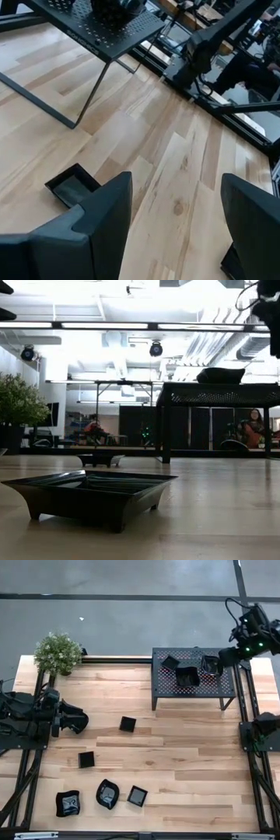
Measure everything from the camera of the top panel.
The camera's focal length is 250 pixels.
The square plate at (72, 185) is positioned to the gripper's left.
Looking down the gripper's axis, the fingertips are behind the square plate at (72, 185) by 216 mm.
